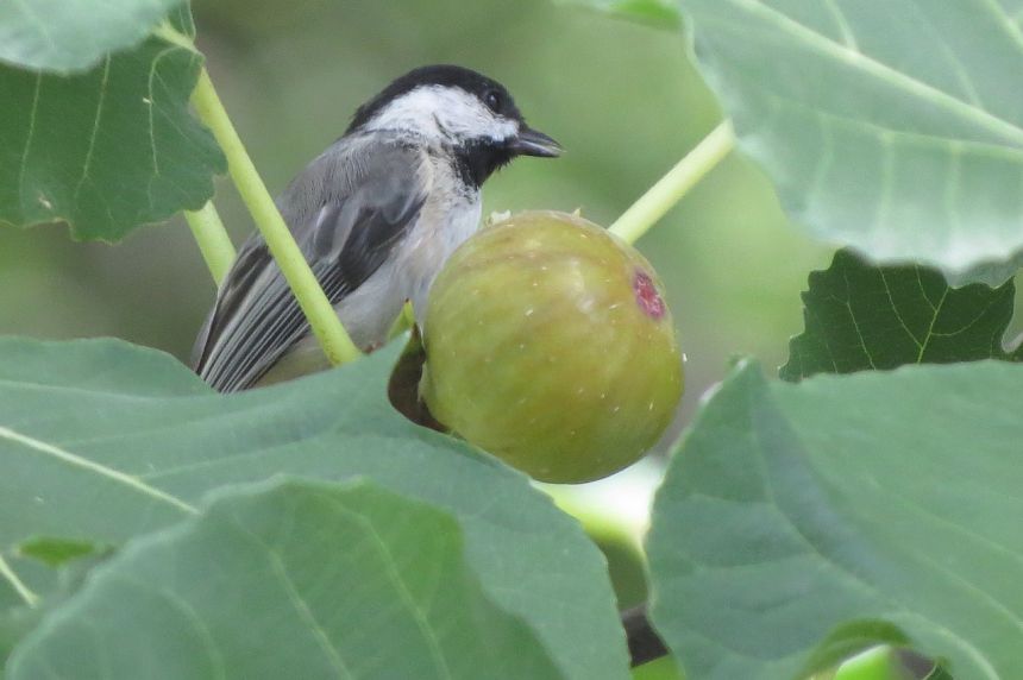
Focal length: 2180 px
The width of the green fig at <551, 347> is 0.04 meters.
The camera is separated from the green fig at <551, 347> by 0.34 meters.
